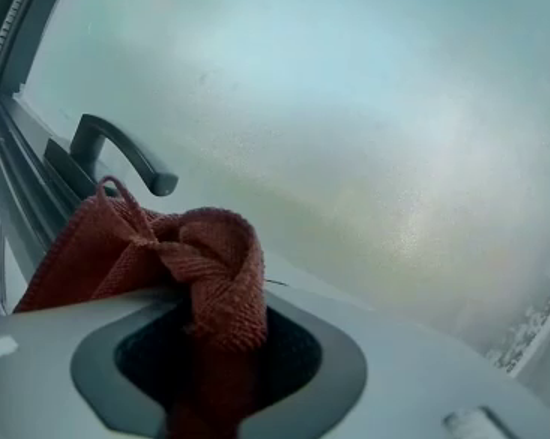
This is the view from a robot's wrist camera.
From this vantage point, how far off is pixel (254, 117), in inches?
approx. 5.3 in
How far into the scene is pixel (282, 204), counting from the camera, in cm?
approx. 13.9 cm
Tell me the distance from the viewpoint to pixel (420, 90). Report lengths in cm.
approx. 11.1 cm
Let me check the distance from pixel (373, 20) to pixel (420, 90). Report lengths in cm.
approx. 5.3 cm
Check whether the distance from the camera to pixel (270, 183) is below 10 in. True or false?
true
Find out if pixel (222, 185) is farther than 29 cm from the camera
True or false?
false
